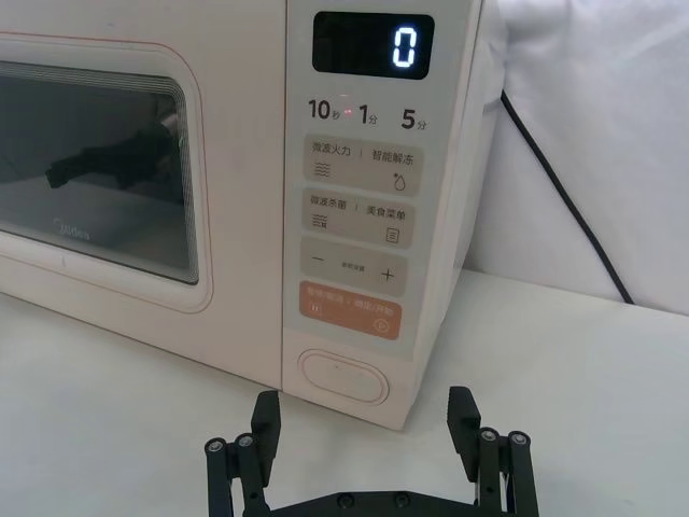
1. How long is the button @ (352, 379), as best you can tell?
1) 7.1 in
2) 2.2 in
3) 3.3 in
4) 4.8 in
2
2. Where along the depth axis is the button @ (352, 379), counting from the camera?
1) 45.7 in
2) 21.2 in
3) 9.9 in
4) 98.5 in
3
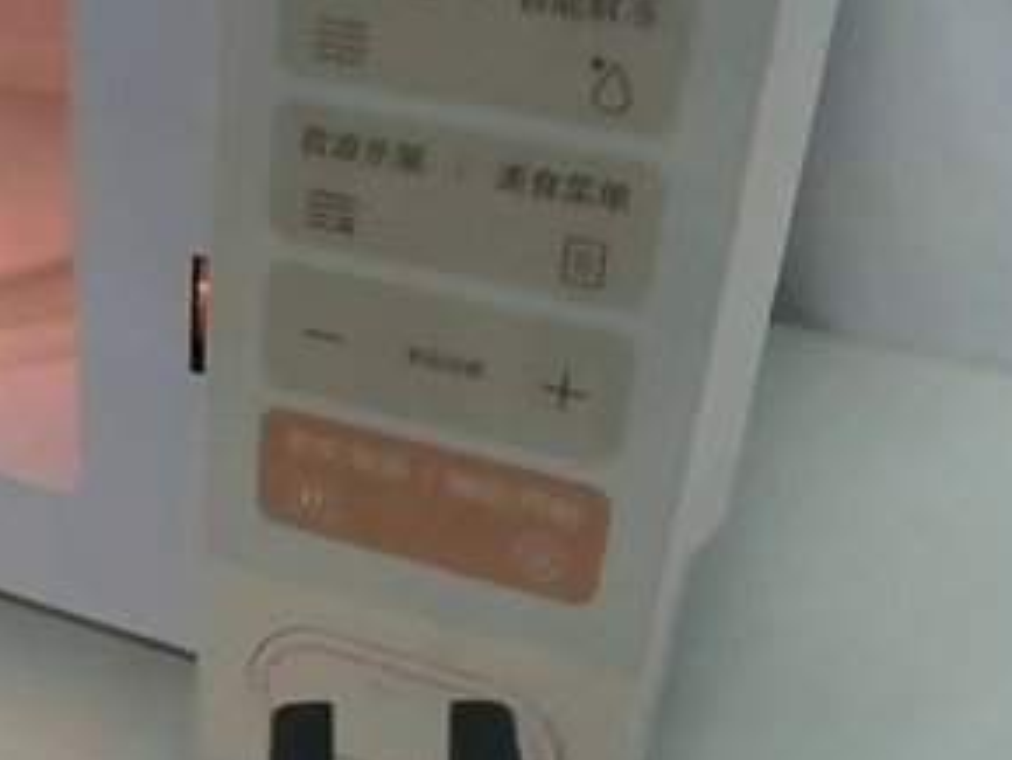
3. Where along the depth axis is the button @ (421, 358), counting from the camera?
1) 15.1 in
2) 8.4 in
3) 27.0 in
2
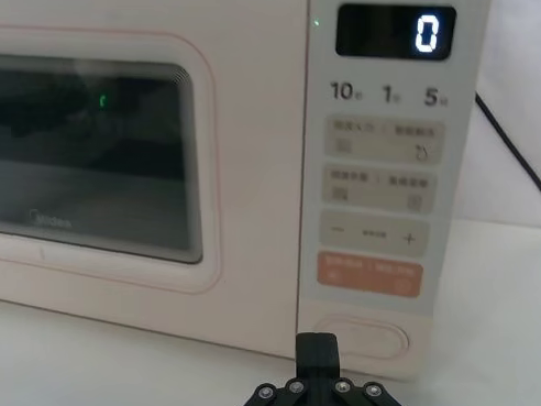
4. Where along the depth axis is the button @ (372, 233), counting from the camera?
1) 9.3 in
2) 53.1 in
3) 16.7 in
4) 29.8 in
1
